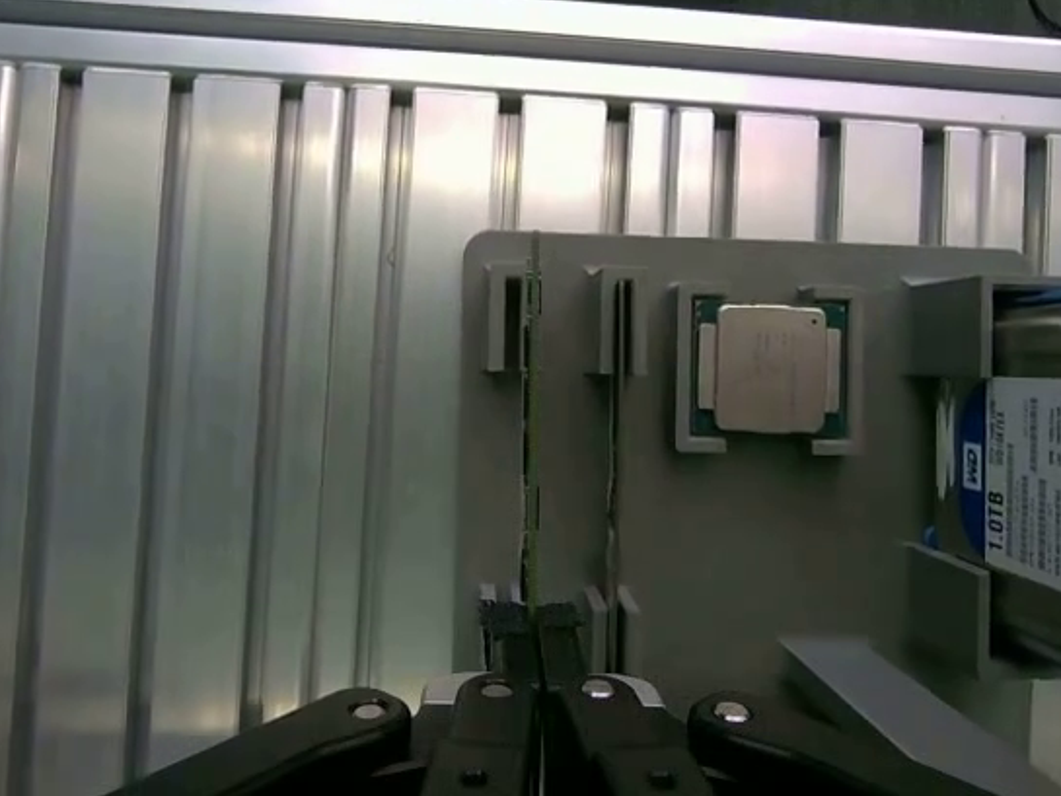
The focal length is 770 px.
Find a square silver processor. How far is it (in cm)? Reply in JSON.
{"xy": [769, 345], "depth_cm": 25.8}
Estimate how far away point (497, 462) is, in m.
0.27
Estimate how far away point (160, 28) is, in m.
0.28
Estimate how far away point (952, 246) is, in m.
0.28
